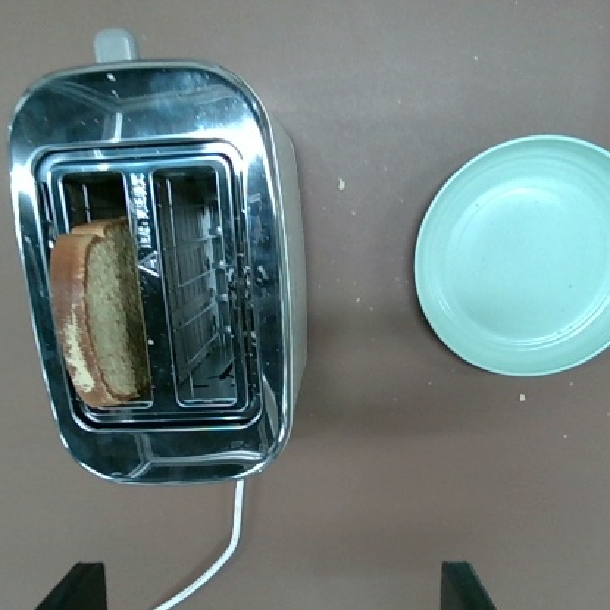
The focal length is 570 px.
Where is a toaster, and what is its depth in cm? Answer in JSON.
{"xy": [165, 146], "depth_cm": 30.8}
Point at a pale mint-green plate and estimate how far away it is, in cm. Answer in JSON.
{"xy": [537, 246], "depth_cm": 48.6}
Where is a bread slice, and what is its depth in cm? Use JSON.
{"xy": [93, 265], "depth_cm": 30.6}
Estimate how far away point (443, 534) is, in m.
0.571
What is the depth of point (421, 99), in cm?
46.4
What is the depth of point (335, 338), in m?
0.522
